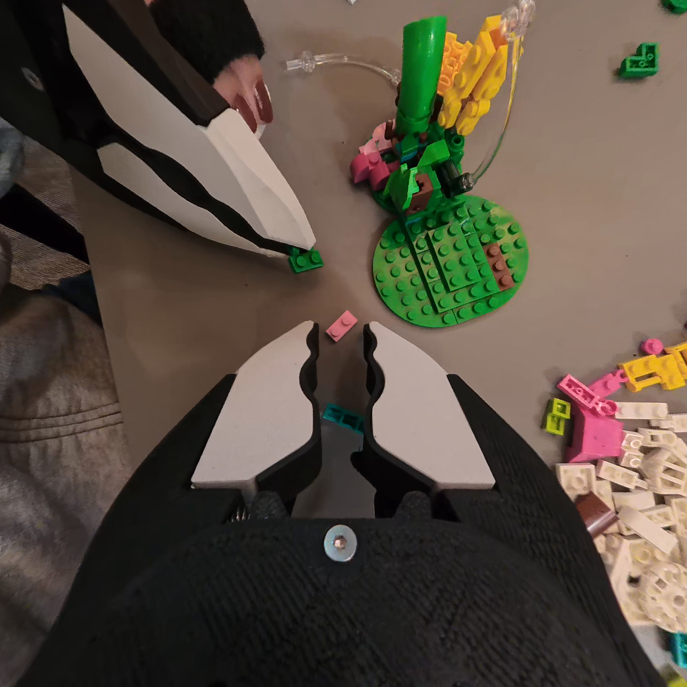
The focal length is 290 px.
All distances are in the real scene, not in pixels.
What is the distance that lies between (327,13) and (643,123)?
0.599ft

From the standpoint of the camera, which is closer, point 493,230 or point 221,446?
point 221,446

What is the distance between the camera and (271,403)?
0.273 ft

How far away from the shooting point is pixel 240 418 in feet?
0.258

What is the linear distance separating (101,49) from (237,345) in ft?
0.366

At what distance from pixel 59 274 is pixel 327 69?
3.778ft

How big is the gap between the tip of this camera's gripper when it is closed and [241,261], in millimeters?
67

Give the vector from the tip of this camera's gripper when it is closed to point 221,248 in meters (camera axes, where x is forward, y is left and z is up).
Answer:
(0.013, 0.066, 0.044)

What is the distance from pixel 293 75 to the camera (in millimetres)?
162

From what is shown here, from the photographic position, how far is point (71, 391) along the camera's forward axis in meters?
0.189

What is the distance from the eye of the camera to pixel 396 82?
0.515 ft

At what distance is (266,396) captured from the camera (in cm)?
8.6

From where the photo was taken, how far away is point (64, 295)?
0.960 ft

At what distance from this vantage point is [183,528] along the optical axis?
5.6 cm

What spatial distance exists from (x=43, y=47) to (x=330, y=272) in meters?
0.120

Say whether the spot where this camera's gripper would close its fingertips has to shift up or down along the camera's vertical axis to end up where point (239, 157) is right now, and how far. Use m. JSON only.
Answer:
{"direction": "up", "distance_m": 0.056}

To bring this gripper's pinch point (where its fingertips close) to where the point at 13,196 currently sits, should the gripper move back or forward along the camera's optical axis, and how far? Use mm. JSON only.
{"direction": "forward", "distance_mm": 156}

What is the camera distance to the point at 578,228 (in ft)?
0.493

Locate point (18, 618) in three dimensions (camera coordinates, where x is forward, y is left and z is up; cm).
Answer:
(13.2, 14.9, -12.6)

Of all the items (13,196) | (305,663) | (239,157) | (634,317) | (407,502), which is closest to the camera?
(305,663)

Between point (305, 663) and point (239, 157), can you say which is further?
point (239, 157)

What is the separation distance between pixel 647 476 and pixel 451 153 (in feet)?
0.581

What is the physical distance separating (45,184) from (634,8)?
1.392 meters

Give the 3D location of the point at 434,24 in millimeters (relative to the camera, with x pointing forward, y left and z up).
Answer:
(100, -32, 111)

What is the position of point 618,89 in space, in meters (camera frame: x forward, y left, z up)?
(0.154, -0.147, 0.136)

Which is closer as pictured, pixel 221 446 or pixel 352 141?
pixel 221 446

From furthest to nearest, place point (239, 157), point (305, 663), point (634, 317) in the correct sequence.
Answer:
point (634, 317), point (239, 157), point (305, 663)
